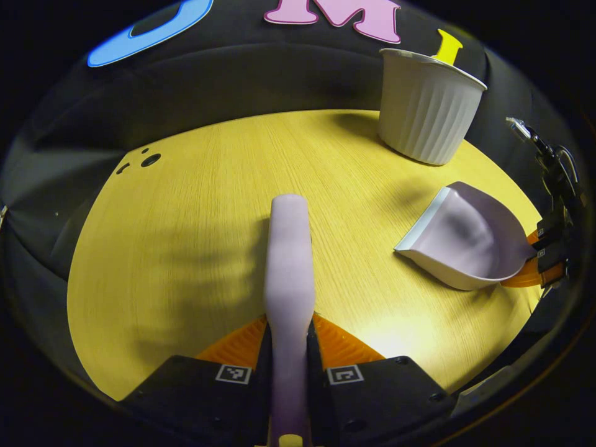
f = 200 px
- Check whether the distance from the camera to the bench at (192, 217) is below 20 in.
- Yes
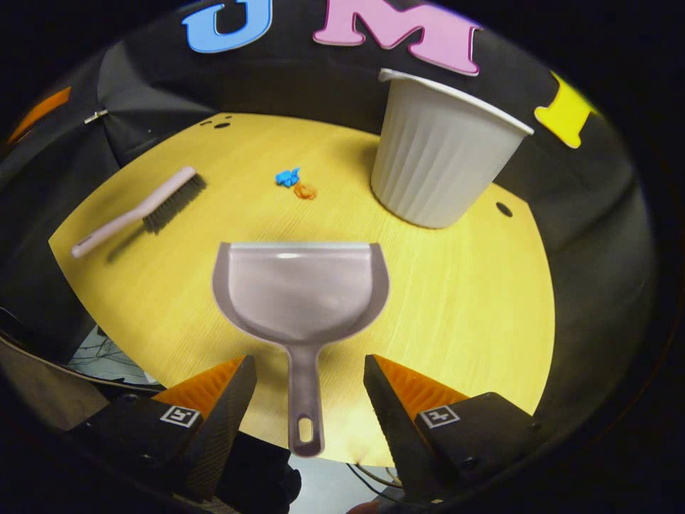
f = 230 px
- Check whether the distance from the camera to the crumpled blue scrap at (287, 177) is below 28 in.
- Yes
